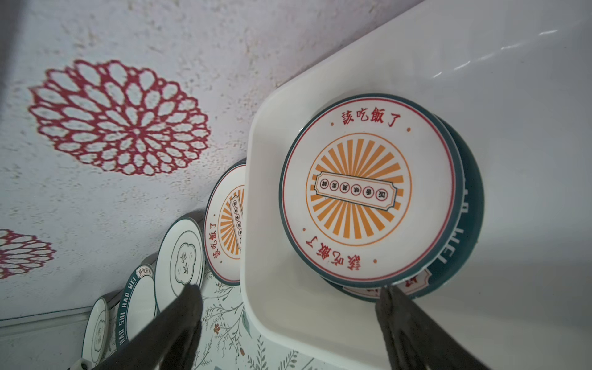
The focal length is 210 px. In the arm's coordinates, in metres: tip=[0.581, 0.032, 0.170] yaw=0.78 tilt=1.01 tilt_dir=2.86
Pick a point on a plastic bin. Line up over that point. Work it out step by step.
Plastic bin: at (288, 320)
Going straight down, the gripper lands at: (372, 281)
Error right in the picture: about -0.078 m
Error up in the picture: about -0.033 m
Picture right, in the arm's axes = (cos(yaw), sin(yaw)) = (cos(0.78), sin(0.78)) = (0.711, 0.703)
Picture up, in the arm's axes = (-sin(yaw), cos(yaw)) = (-0.703, 0.711)
Move = error right * picture right + error up * picture up = -0.078 * (0.711, 0.703) + (-0.033) * (-0.703, 0.711) = (-0.032, -0.078) m
Goal = tip + move = (0.581, 0.032) + (-0.032, -0.078) = (0.549, -0.046) m
Distance to move = sqrt((-0.032)^2 + (-0.078)^2) = 0.084 m
Lined up to begin with (within 0.02 m)? 0.084 >= 0.02, so no
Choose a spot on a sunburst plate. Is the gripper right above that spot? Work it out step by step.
Sunburst plate: at (368, 189)
Going straight down, the gripper lands at: (372, 281)
Error right in the picture: about 0.005 m
Error up in the picture: about 0.079 m
Picture right, in the arm's axes = (cos(yaw), sin(yaw)) = (cos(0.78), sin(0.78)) = (0.711, 0.703)
Picture up, in the arm's axes = (-sin(yaw), cos(yaw)) = (-0.703, 0.711)
Move = error right * picture right + error up * picture up = 0.005 * (0.711, 0.703) + 0.079 * (-0.703, 0.711) = (-0.052, 0.060) m
Goal = tip + move = (0.581, 0.032) + (-0.052, 0.060) = (0.529, 0.092) m
Distance to move = sqrt((-0.052)^2 + 0.060^2) = 0.079 m
Lined up (within 0.02 m)? 0.079 >= 0.02, so no
